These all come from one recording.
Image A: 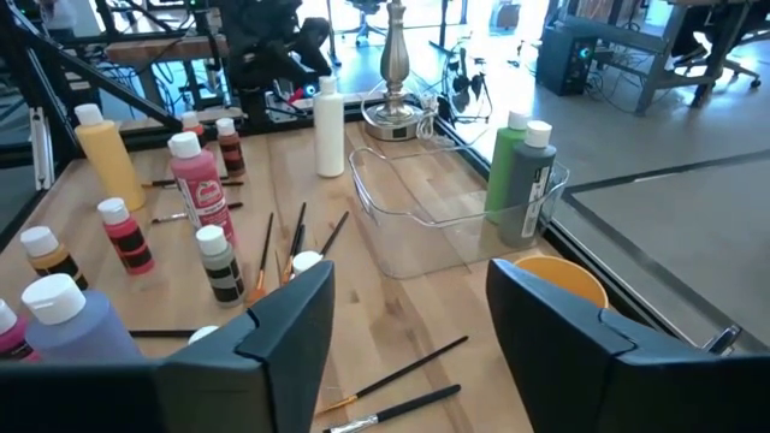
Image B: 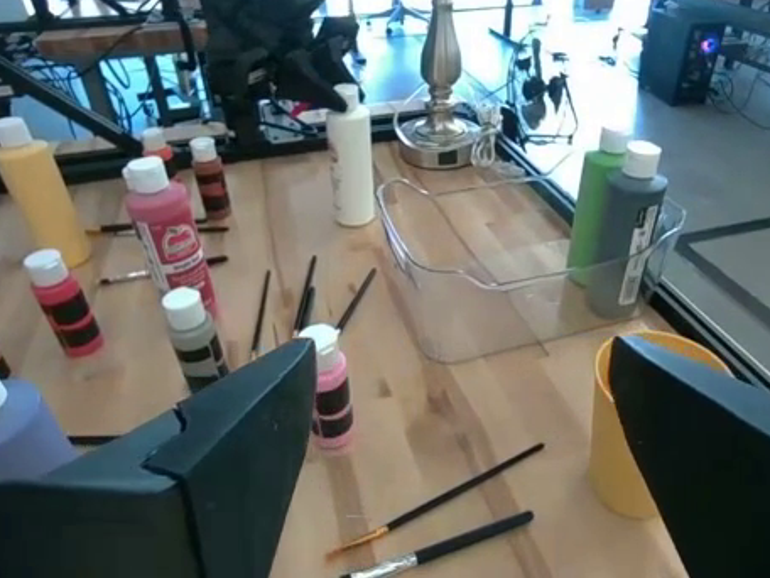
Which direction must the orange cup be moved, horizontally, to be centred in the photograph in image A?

left

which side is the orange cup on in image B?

right

